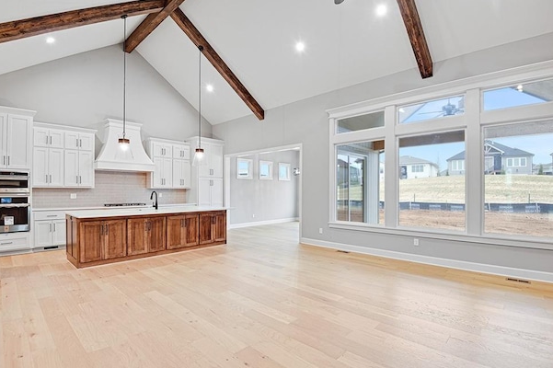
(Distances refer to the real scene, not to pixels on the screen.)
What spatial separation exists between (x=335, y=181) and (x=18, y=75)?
22.9 ft

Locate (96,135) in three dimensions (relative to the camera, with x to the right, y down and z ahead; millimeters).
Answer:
(-4346, -1159, 6873)

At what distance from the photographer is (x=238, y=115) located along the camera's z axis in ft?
27.6

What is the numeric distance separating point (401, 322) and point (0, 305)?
420 cm

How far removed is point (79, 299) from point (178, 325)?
1.48 m

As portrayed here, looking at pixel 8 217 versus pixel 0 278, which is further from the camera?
pixel 8 217

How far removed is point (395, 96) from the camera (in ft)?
17.2

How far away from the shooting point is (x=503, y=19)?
399cm

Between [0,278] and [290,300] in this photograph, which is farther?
[0,278]

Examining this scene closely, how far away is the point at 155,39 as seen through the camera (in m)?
7.06

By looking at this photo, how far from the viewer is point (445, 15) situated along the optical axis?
4.22m

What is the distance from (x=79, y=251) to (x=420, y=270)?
5414 mm

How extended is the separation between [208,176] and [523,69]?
23.8ft

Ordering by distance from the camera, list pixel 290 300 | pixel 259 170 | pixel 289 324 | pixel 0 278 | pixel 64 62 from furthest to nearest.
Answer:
pixel 259 170 > pixel 64 62 > pixel 0 278 > pixel 290 300 > pixel 289 324

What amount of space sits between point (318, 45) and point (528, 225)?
176 inches

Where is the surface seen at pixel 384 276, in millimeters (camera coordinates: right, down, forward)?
(1582, 1363, 4185)

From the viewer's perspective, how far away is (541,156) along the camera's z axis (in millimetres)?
4109

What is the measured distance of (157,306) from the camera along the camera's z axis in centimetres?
307

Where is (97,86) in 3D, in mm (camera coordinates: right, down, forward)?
(-4350, -2360, 6971)

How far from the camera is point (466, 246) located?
14.8 feet

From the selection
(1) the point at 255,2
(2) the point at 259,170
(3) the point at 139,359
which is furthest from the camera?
(2) the point at 259,170

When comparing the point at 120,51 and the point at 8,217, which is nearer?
the point at 8,217

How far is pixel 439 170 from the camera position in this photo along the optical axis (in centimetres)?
497
